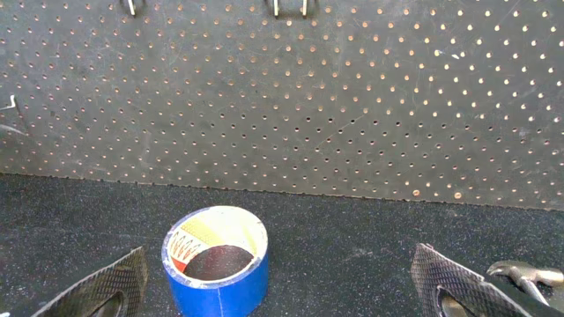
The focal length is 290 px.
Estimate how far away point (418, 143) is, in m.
0.34
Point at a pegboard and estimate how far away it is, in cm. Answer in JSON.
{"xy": [382, 99], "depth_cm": 31.9}
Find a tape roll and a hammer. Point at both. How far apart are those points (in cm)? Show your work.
Tape roll: pixel (214, 254), depth ≈ 29.5 cm
Hammer: pixel (523, 273), depth ≈ 25.9 cm
Difference across the image ≈ 28.7 cm
Depth difference = 29.5 - 25.9 = 3.6 cm
Total distance = √(difference across the image² + depth difference²) = √(28.7² + 3.6²) = 28.9 cm
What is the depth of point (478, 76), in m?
0.30
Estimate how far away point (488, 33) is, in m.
0.28
